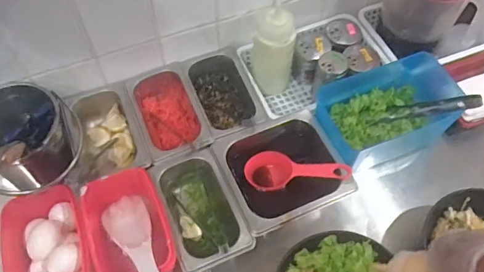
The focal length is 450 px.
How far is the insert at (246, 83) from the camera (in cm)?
76.2
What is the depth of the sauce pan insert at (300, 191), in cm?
70.4
